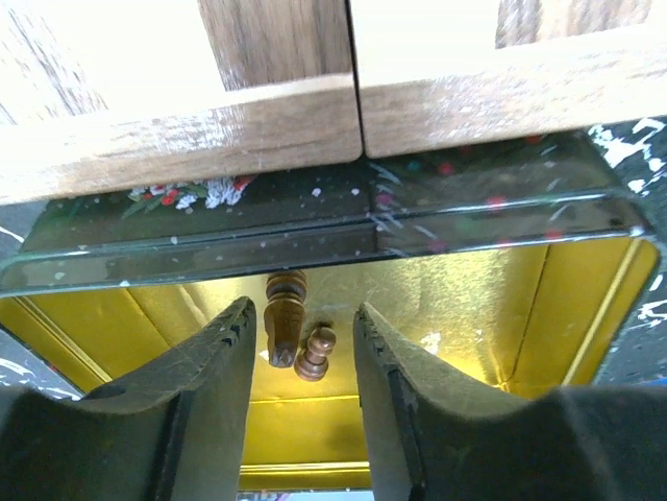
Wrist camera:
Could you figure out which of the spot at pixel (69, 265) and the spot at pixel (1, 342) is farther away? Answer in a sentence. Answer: Measured from the camera, the farther of the spot at pixel (69, 265) and the spot at pixel (1, 342) is the spot at pixel (1, 342).
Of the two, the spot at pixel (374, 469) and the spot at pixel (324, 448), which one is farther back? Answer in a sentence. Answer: Between the spot at pixel (374, 469) and the spot at pixel (324, 448), the object deeper in the scene is the spot at pixel (324, 448).
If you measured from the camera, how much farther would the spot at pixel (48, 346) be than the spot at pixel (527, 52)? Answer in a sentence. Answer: Relative to the spot at pixel (527, 52), the spot at pixel (48, 346) is further back by 3.6 centimeters.
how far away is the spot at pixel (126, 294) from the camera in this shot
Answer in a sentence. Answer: In this image, the depth of the spot at pixel (126, 294) is roughly 18.1 centimeters.
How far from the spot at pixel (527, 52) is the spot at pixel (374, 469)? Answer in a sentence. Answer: The spot at pixel (374, 469) and the spot at pixel (527, 52) are 9.5 centimeters apart.
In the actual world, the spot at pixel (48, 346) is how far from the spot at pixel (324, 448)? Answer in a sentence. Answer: The real-world distance between the spot at pixel (48, 346) and the spot at pixel (324, 448) is approximately 15.3 centimeters.
